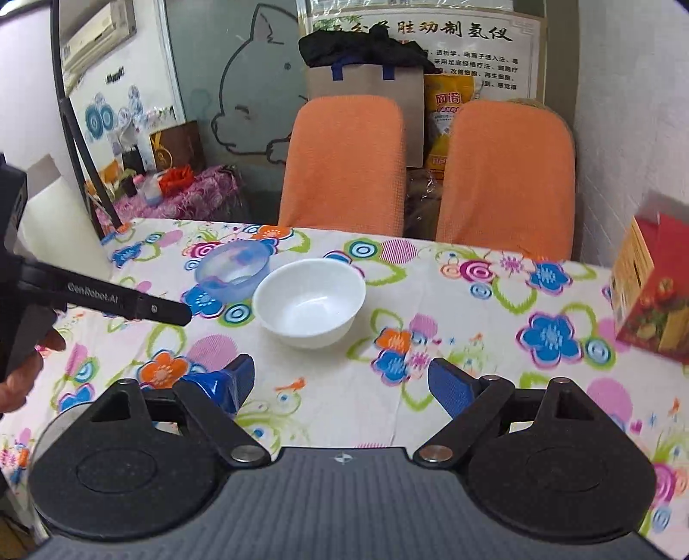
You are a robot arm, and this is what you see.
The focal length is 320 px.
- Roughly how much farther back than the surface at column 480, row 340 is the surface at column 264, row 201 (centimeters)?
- 143.6 cm.
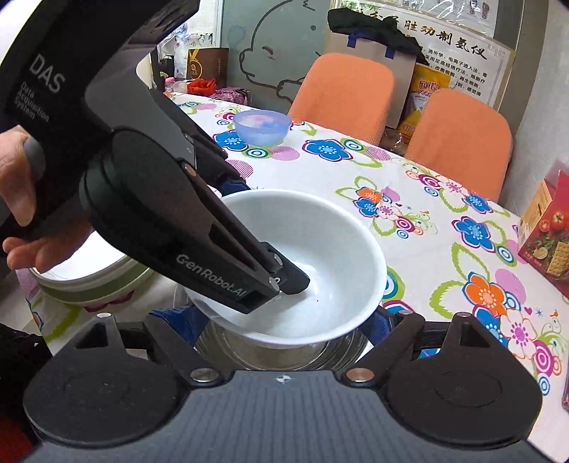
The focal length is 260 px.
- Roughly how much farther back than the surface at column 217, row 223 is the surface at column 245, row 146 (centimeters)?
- 34.5 cm.
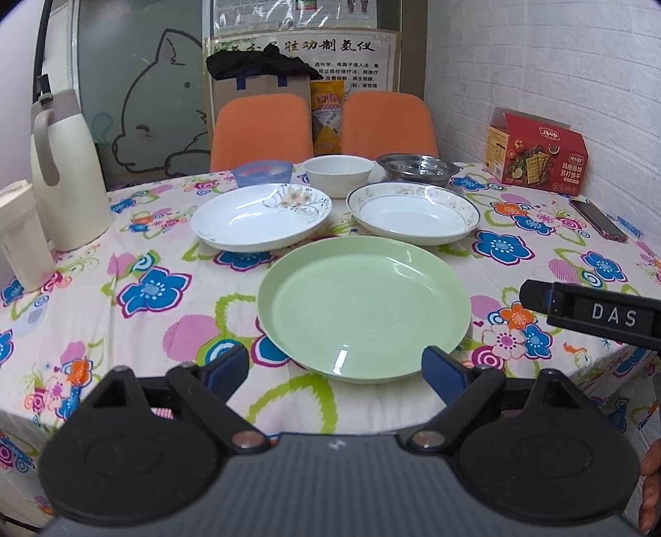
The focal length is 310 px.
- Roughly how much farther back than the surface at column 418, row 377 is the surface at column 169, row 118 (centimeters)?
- 109.2 cm.
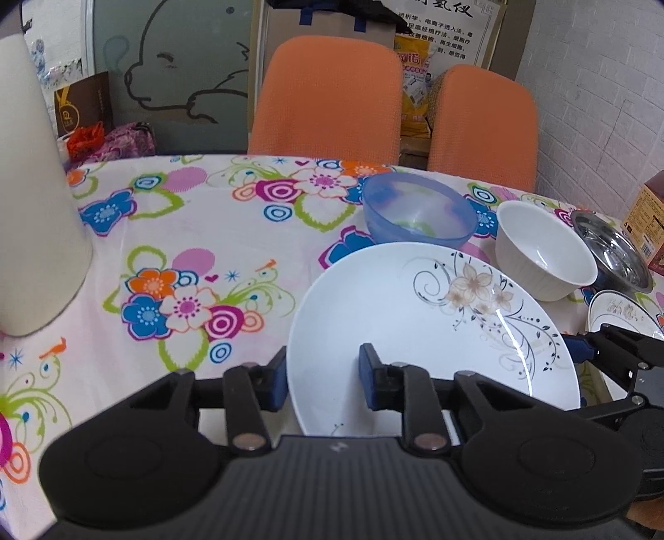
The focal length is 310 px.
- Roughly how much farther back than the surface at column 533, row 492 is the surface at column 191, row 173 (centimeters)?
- 28.3 cm.
